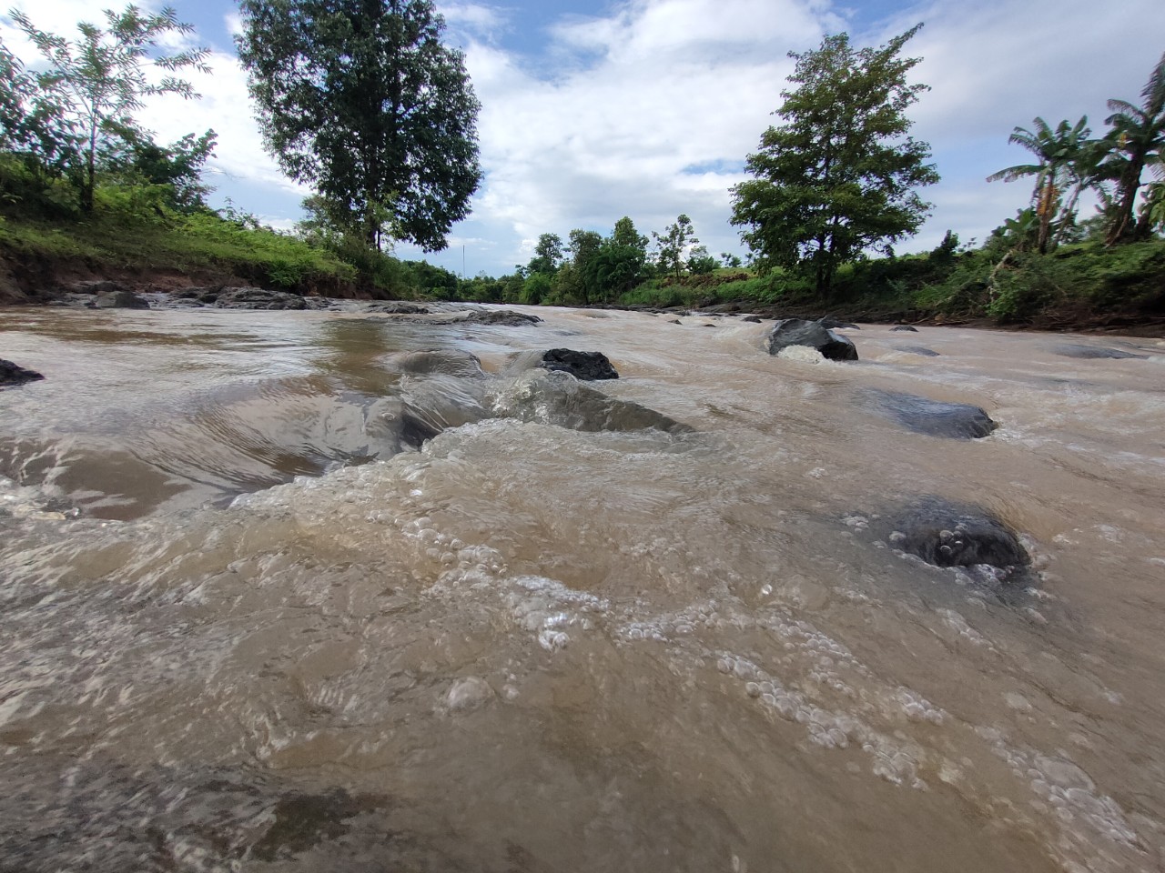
Looking through the camera, the small rock @ (810, 339) is about 3.8 m away.
Looking through the camera, the submerged rock @ (574, 406) is about 2.0 m away.
Looking through the camera, pixel (331, 749) is about 0.8 m away.
Looking through the camera, pixel (1064, 750) is about 0.8 m away.
Looking through the camera, pixel (978, 541) is about 1.2 m away.
Looking through the camera, pixel (31, 89) is about 5.3 m away.
The straight-line distance between the small rock @ (810, 339) and pixel (978, 541) is 2.8 m.
